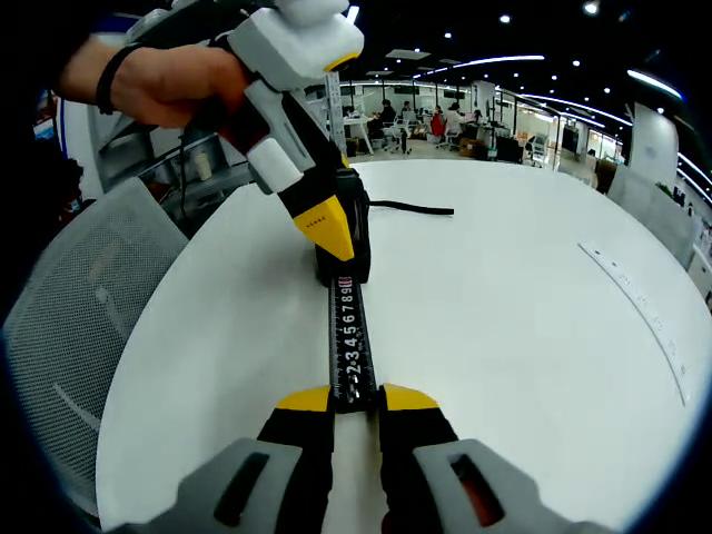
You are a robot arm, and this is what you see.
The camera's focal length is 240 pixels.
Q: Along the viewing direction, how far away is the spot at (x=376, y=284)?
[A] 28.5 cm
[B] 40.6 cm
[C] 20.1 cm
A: C
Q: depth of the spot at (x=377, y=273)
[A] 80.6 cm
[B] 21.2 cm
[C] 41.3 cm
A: B
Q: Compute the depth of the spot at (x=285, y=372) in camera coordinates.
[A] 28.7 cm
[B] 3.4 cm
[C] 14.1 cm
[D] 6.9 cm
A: C
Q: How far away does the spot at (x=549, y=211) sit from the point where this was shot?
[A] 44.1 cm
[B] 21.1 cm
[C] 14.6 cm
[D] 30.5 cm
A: D
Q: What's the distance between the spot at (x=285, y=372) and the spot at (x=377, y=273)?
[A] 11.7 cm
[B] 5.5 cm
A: A
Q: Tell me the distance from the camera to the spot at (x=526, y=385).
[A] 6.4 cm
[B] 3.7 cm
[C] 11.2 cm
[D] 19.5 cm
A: C
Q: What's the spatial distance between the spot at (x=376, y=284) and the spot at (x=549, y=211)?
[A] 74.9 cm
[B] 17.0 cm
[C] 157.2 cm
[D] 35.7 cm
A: D
